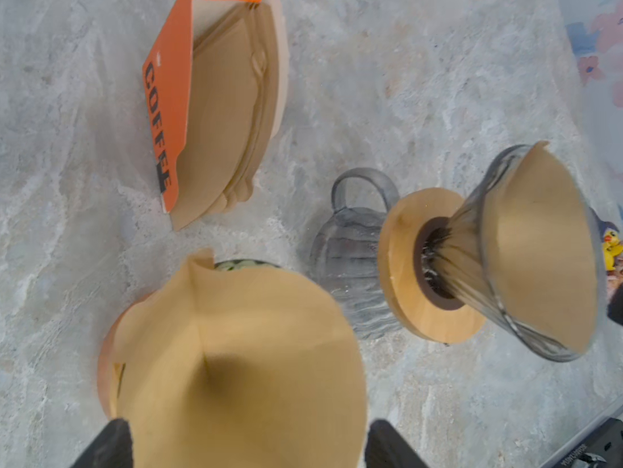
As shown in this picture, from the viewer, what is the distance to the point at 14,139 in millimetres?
239

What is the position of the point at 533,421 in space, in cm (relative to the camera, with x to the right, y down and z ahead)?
(24.7, 19.8, 48.8)

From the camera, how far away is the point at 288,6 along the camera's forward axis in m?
0.373

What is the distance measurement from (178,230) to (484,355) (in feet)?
1.179

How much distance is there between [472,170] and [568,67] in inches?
10.98

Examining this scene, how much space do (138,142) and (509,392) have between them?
0.464 meters

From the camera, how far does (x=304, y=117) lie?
1.211 ft

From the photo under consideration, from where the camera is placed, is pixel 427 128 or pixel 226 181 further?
pixel 427 128

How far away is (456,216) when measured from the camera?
24.4 centimetres

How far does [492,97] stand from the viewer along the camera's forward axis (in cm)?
52.2

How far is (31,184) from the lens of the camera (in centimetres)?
24.2

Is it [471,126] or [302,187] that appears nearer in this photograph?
[302,187]

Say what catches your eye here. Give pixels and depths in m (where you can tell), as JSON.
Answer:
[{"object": "coffee filter", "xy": [235, 402]}, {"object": "filter box", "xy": [171, 77], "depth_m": 0.233}]

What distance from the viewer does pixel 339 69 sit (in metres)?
0.399

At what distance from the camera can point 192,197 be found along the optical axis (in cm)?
28.1

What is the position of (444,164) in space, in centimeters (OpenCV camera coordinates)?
(14.7, -7.5, 46.3)

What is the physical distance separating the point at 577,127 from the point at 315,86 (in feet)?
1.449

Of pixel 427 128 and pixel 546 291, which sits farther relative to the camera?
pixel 427 128
